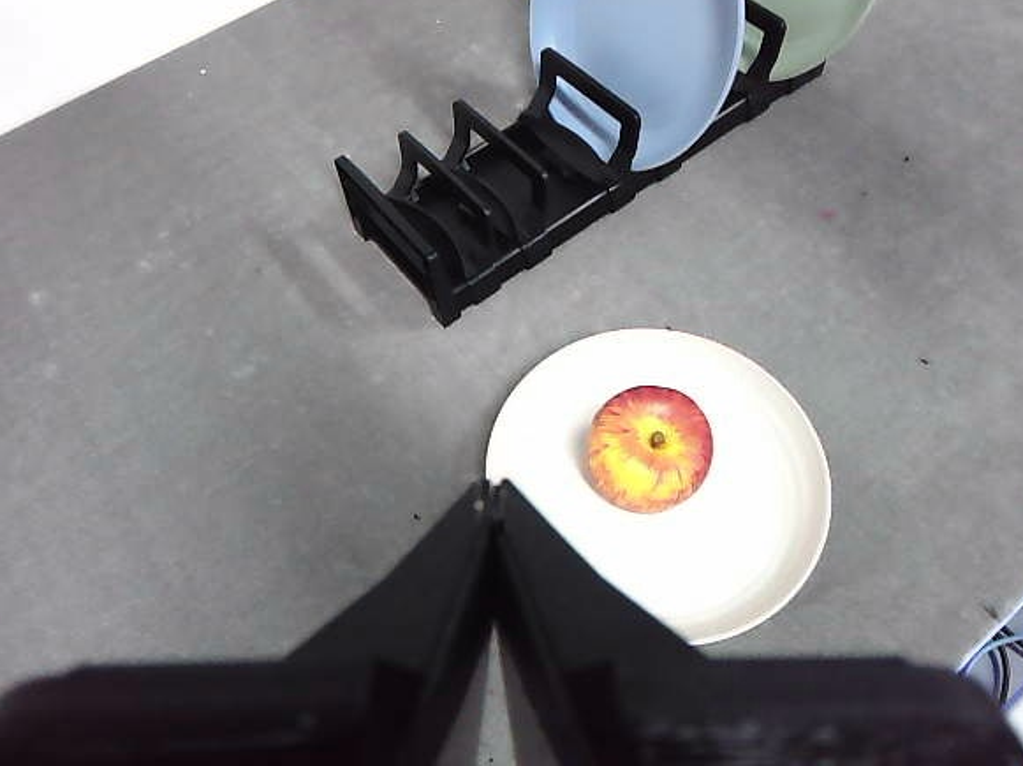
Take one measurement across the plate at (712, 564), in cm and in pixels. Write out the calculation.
Actual size ≈ 20.3 cm
Edge pixels: (550, 358), (806, 579)
Size in pixels = √((806 − 550)² + (579 − 358)²) = 338 px
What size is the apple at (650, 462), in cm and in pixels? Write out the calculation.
Actual size ≈ 7.5 cm
Edge pixels: (650, 386), (650, 511)
Size in pixels = 511 − 386 = 125 px
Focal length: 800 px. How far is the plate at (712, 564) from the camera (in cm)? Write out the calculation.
Depth = focal length × actual size / size in pixels = 800 × 20.3 / 338 = 48.0 cm
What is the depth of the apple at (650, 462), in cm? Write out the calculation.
Depth = focal length × actual size / size in pixels = 800 × 7.5 / 125 = 48.0 cm
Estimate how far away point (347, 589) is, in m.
0.480
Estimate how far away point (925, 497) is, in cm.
48.4
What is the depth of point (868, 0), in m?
0.568
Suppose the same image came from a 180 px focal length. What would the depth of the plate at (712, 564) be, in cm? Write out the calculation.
Depth = focal length × actual size / size in pixels = 180 × 20.3 / 338 = 10.8 cm
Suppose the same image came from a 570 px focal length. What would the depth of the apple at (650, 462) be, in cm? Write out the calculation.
Depth = focal length × actual size / size in pixels = 570 × 7.5 / 125 = 34.2 cm
